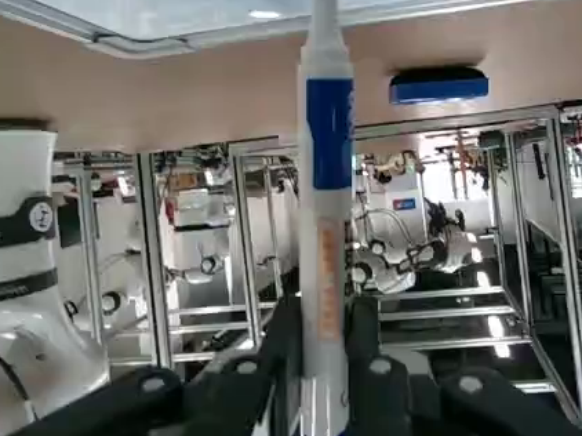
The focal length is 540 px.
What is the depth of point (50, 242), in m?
0.689
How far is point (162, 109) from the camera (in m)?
0.680
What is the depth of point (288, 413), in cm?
12.3
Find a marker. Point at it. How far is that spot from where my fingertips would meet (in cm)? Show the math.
Where the fingertips would meet: pixel (329, 323), depth: about 15.6 cm
Marker: pixel (324, 225), depth: about 13.4 cm
Ahead = object depth - fingertip depth = 13.4 - 15.6 = -2.2 cm
Right of the fingertips: about 0.0 cm
Down from the fingertips: about -3.2 cm
Straight-line distance = sqrt(ahead^2 + right^2 + down^2) = sqrt((-2.2)^2 + 0.0^2 + (-3.2)^2) = 3.9 cm
